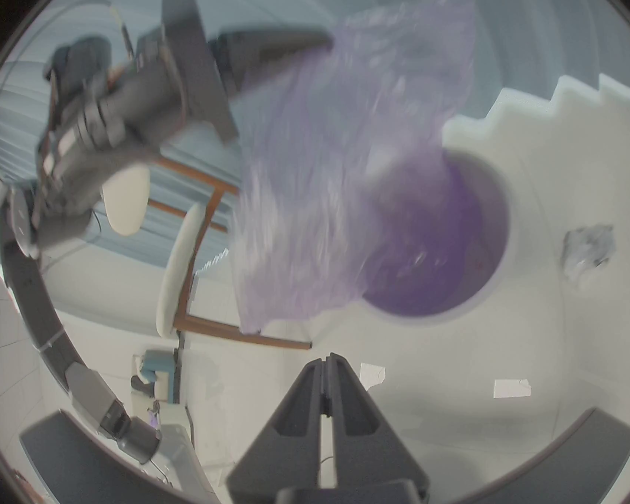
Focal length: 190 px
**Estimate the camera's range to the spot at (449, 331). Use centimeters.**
Estimated at 30.0 cm.

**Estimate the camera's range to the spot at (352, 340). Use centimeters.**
Estimated at 47.1 cm.

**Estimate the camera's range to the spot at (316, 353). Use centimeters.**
Estimated at 55.0 cm.

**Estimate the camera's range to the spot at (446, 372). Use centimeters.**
Estimated at 27.3 cm.

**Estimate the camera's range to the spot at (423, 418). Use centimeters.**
Estimated at 26.4 cm.

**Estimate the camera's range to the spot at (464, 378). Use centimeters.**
Estimated at 24.3 cm.

